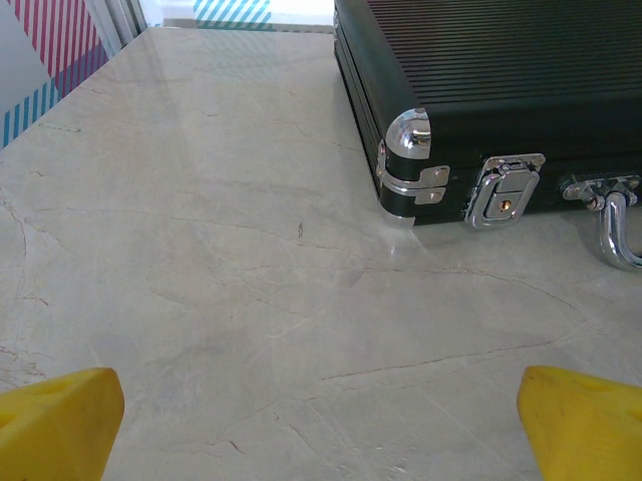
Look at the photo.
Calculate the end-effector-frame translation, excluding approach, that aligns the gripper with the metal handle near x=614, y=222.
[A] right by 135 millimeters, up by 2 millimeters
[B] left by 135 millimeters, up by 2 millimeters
A
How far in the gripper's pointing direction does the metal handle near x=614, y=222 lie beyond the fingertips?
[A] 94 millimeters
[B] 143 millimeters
A
